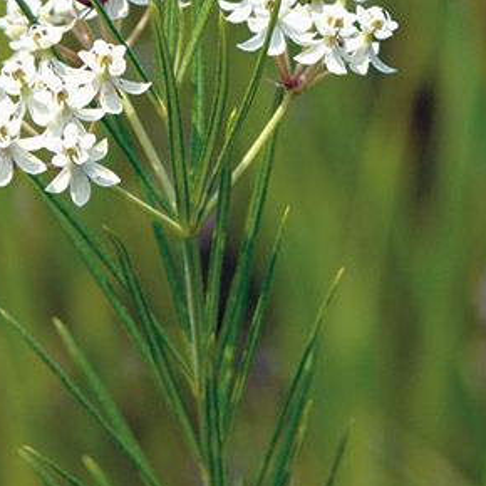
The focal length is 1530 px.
Query: What is the distance between the camera and the narrow green leaf located at <201, 49>?
Result: 19.7 cm
Query: I'd like the real length of the green stem located at <253, 149>, please.
Result: 2.0 cm
